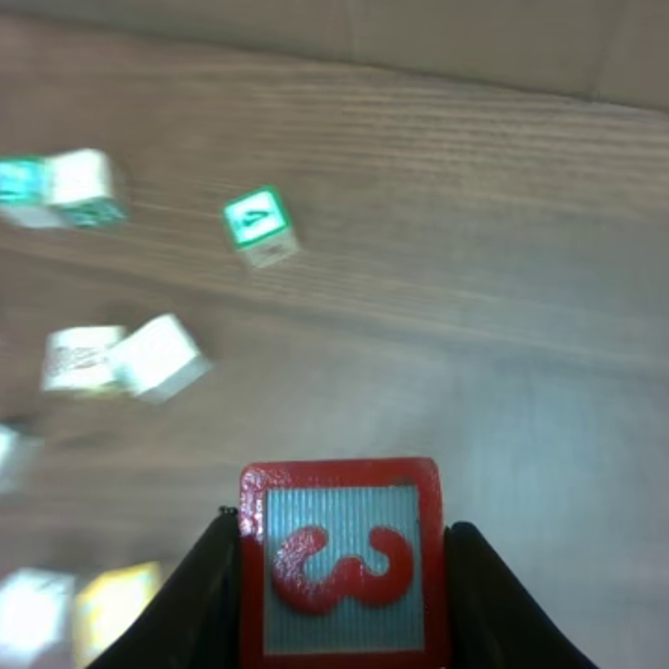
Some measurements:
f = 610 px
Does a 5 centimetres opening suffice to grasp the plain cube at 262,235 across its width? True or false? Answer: true
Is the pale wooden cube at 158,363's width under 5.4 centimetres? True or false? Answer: true
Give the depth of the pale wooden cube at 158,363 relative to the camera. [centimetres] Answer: approx. 30.4 centimetres
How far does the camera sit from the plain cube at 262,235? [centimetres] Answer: approx. 32.0 centimetres
